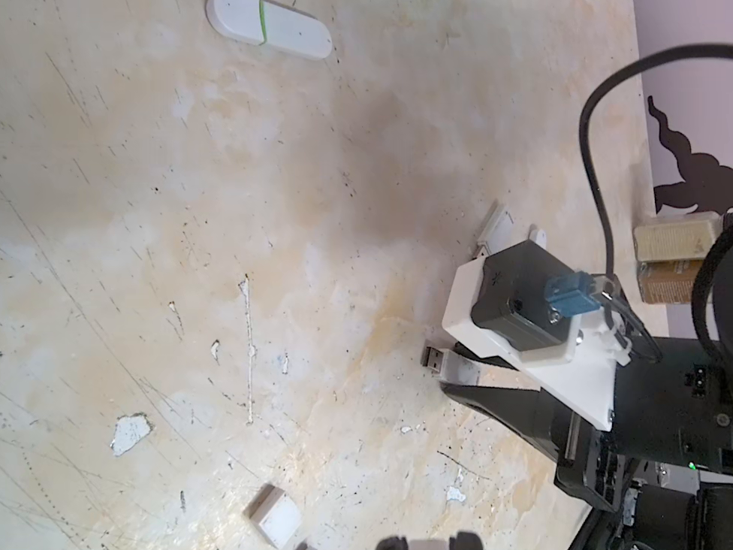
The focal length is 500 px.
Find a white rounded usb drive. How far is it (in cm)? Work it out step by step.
Location: (245, 18)
Edge pixels: (207, 4), (332, 46)
Apparent size = √((332 − 207)² + (46 − 4)²) = 132 px
Actual size ≈ 6.0 cm
Distance = focal length × actual size ÷ apparent size = 500 × 6.0 ÷ 132 = 22.7 cm
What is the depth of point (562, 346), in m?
0.201
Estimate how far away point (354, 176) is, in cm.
26.3
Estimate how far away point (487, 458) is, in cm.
35.0
